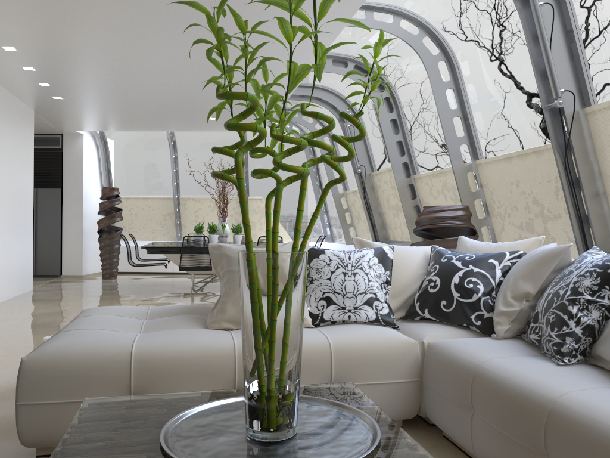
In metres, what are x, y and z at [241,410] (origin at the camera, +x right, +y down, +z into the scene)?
(-0.20, 0.58, 1.69)

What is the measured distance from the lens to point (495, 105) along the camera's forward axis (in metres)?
5.04

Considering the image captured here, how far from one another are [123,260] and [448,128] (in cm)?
843

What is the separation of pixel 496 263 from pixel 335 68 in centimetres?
457

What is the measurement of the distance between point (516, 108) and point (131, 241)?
931 cm

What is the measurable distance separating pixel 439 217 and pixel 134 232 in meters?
9.04

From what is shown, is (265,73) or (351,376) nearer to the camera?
(265,73)

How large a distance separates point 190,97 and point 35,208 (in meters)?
5.09

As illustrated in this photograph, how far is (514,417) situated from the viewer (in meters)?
1.88

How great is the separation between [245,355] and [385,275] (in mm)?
1713

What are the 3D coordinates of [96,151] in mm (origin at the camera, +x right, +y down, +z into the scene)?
(-4455, -1659, 11273)

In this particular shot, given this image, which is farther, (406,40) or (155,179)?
(155,179)

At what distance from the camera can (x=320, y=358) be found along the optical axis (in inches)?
98.9

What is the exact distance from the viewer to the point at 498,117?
5.04m

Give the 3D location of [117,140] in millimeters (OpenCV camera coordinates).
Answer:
(-4075, -1924, 11492)

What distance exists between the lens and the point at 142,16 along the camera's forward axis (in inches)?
186

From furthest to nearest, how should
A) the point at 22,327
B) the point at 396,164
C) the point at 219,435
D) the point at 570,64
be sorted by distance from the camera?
the point at 396,164
the point at 22,327
the point at 570,64
the point at 219,435

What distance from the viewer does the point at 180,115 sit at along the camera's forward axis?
29.1ft

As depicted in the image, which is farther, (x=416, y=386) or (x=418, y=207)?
(x=418, y=207)

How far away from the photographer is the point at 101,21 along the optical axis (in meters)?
4.84

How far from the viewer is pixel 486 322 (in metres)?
2.73

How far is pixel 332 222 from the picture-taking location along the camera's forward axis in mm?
11702

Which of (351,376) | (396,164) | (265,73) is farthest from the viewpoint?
(396,164)
